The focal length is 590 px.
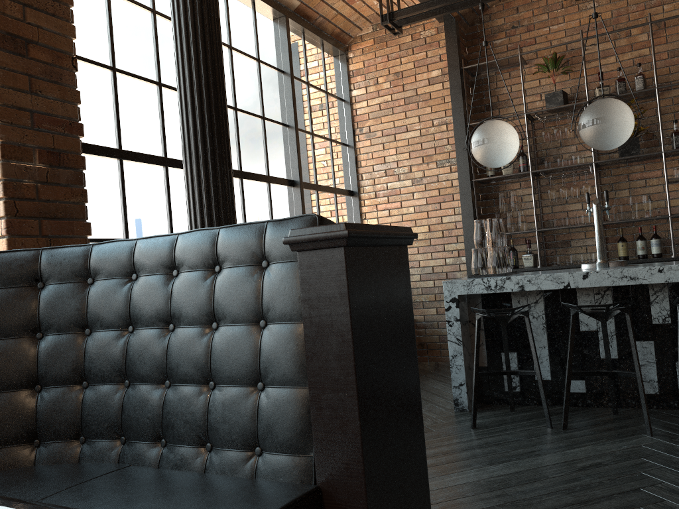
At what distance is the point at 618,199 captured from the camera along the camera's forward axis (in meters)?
5.67

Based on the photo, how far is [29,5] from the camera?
2.97 metres

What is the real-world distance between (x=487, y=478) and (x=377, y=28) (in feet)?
16.5

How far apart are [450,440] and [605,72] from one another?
4.15 metres

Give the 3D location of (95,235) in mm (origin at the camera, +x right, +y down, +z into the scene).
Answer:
(-1429, -110, 3438)

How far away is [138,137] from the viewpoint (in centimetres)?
381

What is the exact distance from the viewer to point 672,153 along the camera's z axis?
5445 mm

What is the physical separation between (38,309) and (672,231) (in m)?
5.04

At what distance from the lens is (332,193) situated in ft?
20.1

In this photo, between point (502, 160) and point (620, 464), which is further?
point (502, 160)

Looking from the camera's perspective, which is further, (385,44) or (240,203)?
(385,44)

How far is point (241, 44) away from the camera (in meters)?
4.92

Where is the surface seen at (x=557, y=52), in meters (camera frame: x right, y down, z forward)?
(2.18, -2.03, 5.89)

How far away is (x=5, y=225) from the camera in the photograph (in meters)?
2.75

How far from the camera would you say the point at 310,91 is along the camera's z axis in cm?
589

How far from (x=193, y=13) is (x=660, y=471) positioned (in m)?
2.86

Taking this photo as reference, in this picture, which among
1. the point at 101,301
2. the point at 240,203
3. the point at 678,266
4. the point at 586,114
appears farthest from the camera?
the point at 240,203

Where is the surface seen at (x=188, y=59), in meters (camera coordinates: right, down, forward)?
(-0.62, -0.79, 2.40)

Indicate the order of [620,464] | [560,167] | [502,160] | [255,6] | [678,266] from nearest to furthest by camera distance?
[620,464] → [678,266] → [502,160] → [255,6] → [560,167]

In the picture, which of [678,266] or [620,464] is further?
[678,266]

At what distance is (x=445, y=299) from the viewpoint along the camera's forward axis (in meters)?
4.06

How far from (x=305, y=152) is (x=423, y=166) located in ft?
4.26

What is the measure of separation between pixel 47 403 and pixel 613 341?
3273mm
